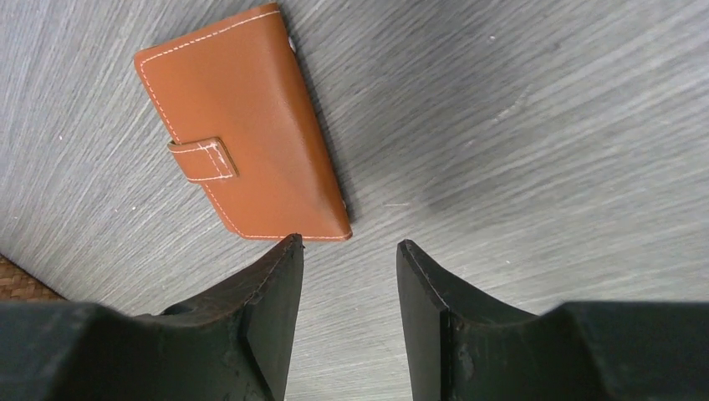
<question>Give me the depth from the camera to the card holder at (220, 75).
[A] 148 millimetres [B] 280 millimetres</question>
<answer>[A]</answer>
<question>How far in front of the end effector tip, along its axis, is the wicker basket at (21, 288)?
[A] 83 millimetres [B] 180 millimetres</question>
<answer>[A]</answer>
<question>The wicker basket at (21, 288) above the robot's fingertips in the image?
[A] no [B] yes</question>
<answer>[A]</answer>
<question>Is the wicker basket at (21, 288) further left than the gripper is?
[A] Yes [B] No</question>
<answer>[A]</answer>
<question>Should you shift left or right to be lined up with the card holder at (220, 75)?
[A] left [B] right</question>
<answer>[A]</answer>
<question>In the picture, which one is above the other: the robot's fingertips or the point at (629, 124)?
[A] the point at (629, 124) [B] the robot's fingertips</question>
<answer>[A]</answer>
